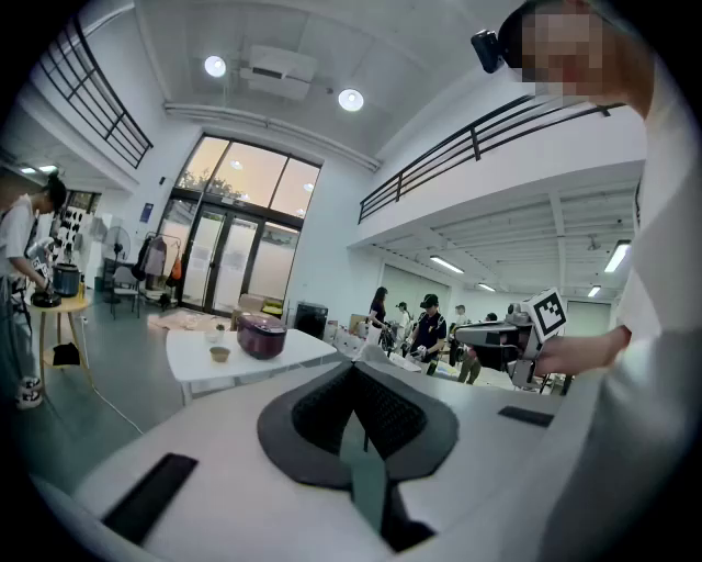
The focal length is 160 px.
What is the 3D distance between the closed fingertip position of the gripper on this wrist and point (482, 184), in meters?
1.999

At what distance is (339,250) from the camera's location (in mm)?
4106

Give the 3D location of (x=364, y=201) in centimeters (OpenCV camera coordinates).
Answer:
(33.2, -210.5, 413.2)

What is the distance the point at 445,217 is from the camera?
1.855 metres

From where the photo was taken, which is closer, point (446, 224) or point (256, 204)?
point (446, 224)

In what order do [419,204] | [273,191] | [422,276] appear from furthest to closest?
[422,276]
[273,191]
[419,204]

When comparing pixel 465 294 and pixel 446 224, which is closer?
pixel 446 224

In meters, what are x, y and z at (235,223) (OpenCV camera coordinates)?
(-2.762, -1.361, 3.335)

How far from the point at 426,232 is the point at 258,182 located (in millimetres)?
4068

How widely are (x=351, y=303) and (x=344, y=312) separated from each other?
28.6 centimetres

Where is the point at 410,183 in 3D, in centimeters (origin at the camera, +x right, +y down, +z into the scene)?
(101.5, -168.3, 254.8)

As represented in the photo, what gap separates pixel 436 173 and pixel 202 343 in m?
3.101

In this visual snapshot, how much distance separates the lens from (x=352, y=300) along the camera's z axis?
428.1cm

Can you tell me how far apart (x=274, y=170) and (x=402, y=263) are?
14.647ft

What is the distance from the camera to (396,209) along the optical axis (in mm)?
2600

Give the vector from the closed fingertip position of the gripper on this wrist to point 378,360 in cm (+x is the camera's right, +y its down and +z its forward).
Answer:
(25.7, 73.9, 143.0)

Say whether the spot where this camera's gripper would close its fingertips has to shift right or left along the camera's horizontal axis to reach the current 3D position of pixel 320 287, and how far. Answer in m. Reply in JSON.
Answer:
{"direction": "left", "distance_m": 0.761}

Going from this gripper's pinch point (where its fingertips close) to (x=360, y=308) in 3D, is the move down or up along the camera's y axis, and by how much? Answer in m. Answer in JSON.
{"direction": "down", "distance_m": 0.701}

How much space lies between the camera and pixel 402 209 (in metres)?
2.470

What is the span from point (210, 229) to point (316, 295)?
3.009m

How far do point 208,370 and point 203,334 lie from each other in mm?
433

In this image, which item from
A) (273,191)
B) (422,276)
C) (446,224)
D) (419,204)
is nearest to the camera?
(419,204)

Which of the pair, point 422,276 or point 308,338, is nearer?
point 308,338

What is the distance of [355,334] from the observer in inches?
158.83

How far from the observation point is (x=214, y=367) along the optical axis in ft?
2.050

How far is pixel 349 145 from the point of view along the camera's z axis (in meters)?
3.688

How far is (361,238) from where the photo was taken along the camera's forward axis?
139.01 inches
